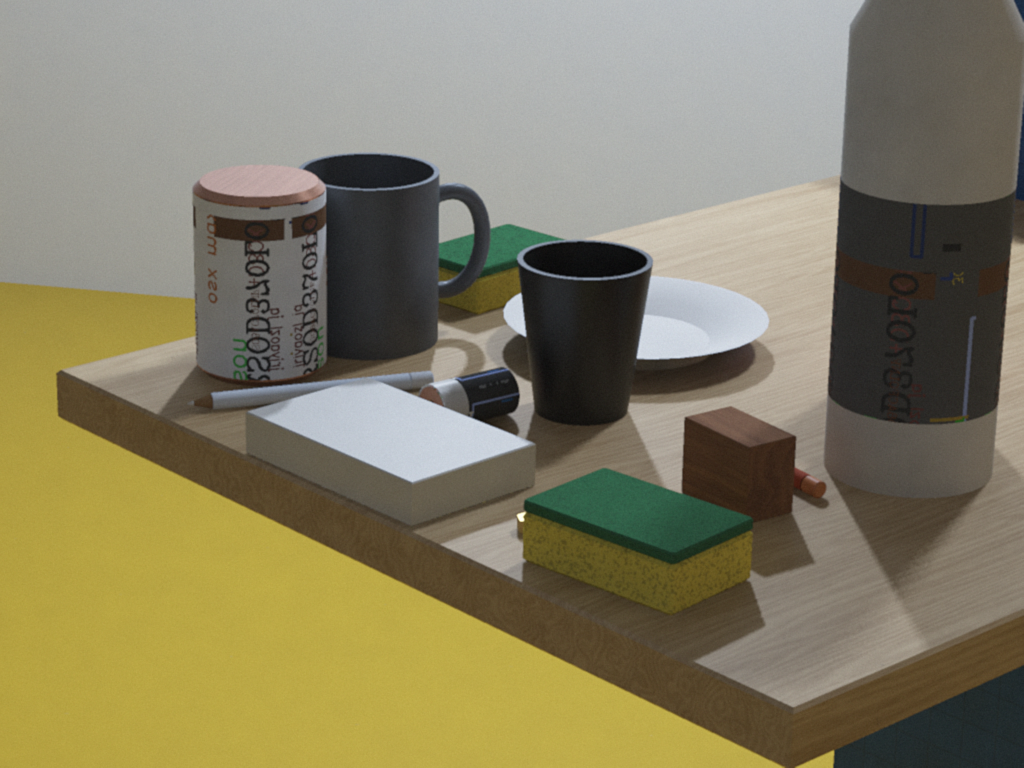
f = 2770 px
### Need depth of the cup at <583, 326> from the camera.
4.8 feet

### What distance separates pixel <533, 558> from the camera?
4.3 feet

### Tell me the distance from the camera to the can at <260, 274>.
5.0 feet

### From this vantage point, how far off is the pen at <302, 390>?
5.0 feet

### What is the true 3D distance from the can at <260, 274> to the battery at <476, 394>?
0.5 feet

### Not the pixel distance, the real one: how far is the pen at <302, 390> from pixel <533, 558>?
0.8 feet

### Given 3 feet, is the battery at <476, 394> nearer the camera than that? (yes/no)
No

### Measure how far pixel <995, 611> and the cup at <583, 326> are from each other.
1.0 feet

